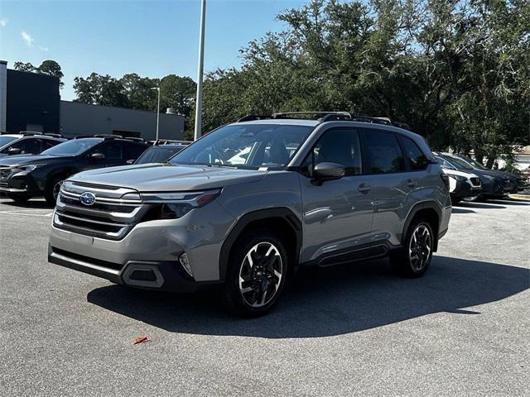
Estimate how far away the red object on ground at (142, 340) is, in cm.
417.2
